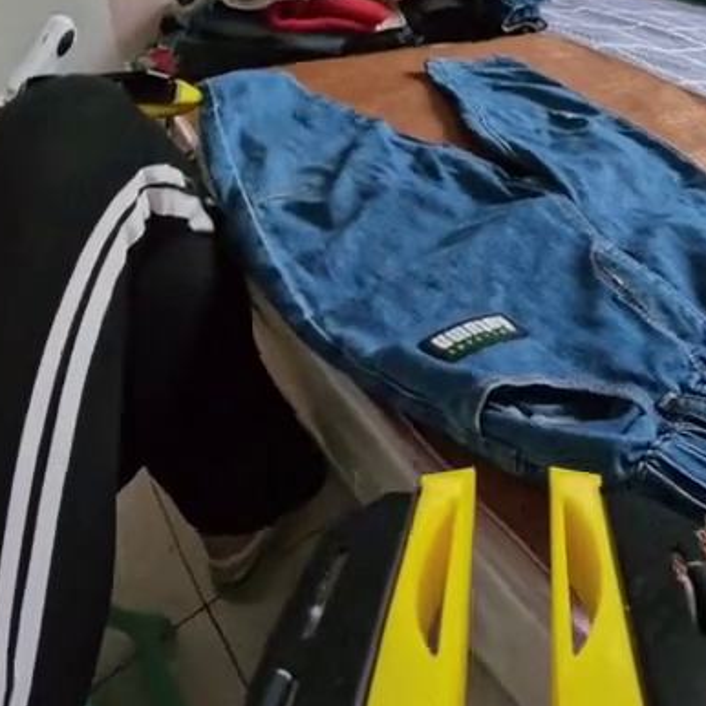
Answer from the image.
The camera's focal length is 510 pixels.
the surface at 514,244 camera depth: 40.5 centimetres
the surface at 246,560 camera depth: 81.1 centimetres
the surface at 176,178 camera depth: 47.6 centimetres
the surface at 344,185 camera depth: 49.8 centimetres
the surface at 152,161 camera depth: 45.6 centimetres
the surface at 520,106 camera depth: 64.9 centimetres
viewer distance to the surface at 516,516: 26.4 centimetres
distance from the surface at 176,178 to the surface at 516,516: 41.7 centimetres
